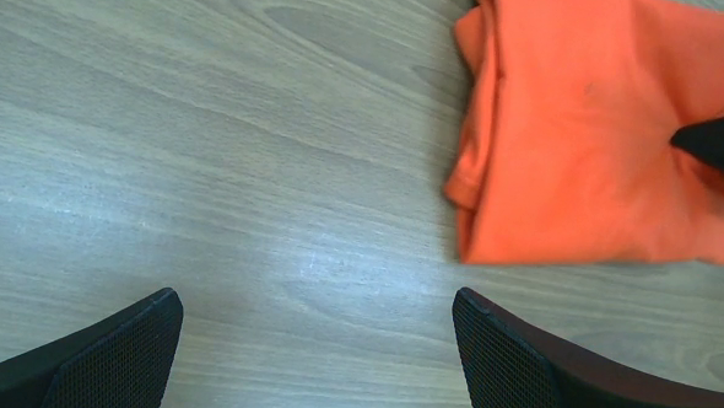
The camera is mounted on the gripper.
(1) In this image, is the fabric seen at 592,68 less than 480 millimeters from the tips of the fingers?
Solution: yes
